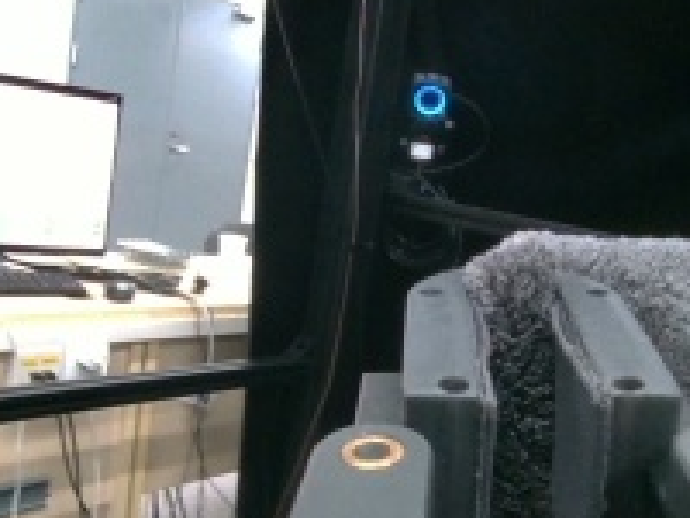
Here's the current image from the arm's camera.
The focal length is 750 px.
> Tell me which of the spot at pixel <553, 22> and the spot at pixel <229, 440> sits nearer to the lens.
The spot at pixel <553, 22>, I think.
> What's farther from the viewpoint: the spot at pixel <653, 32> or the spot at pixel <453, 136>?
I'd go with the spot at pixel <453, 136>.
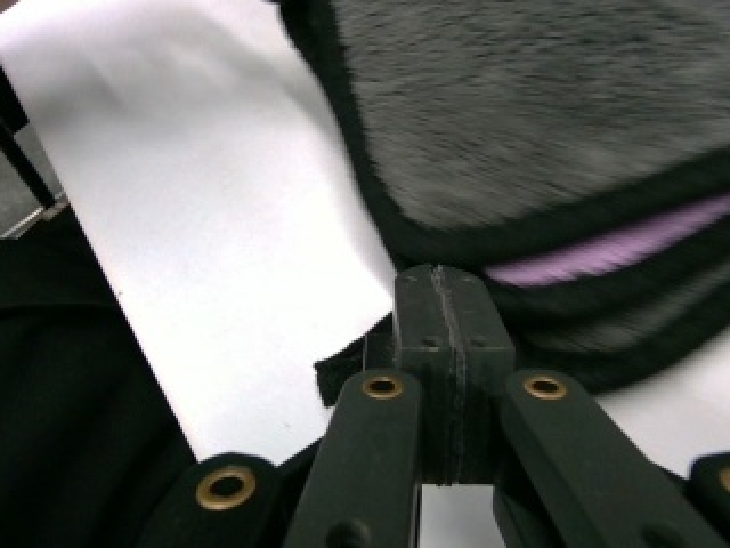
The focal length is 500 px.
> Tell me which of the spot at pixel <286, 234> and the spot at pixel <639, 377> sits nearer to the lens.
The spot at pixel <639, 377>, I think.
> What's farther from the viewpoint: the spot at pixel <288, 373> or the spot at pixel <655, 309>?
I'd go with the spot at pixel <288, 373>.
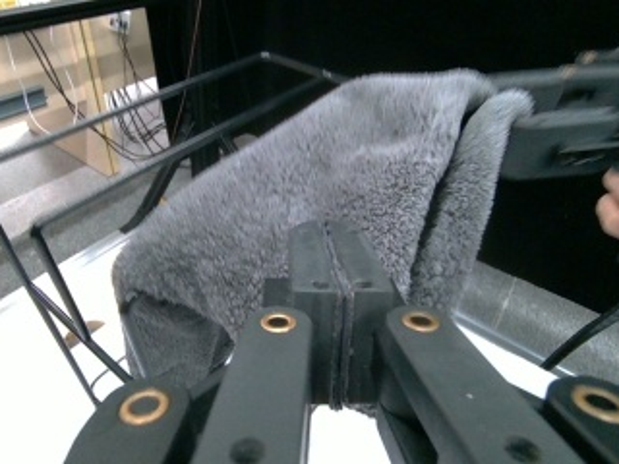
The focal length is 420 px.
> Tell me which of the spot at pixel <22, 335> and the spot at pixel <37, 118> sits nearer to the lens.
The spot at pixel <22, 335>, I think.
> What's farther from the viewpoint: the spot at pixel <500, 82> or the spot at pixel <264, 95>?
I'd go with the spot at pixel <264, 95>.
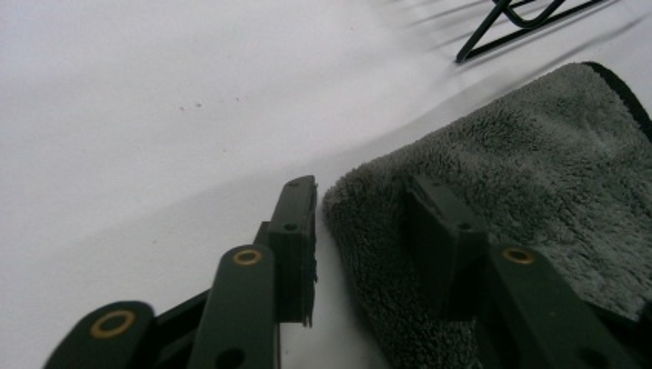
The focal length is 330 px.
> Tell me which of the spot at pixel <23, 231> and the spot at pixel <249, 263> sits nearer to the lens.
The spot at pixel <249, 263>, I think.
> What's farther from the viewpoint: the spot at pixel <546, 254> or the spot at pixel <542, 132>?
I'd go with the spot at pixel <542, 132>.
